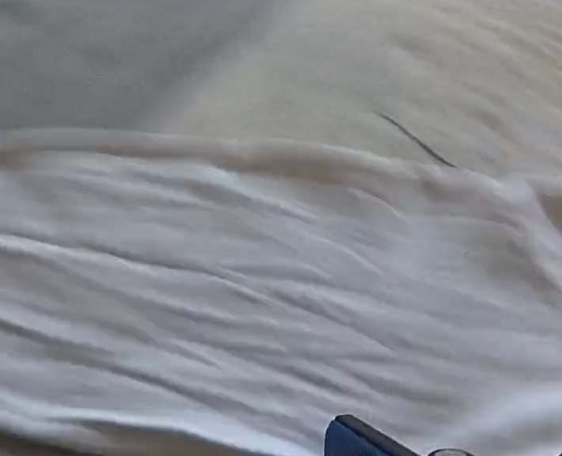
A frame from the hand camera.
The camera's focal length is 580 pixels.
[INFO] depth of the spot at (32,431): 17 centimetres
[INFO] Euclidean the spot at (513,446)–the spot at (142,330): 15 centimetres
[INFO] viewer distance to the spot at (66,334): 21 centimetres
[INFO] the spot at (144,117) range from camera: 33 centimetres
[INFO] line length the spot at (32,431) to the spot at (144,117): 21 centimetres
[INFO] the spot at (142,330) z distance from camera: 21 centimetres
